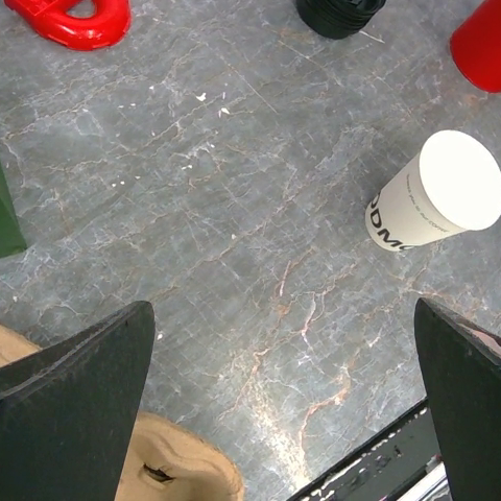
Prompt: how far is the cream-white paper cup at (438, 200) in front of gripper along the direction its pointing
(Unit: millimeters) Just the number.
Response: 176

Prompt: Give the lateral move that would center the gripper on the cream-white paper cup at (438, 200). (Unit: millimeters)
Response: 122 to the right

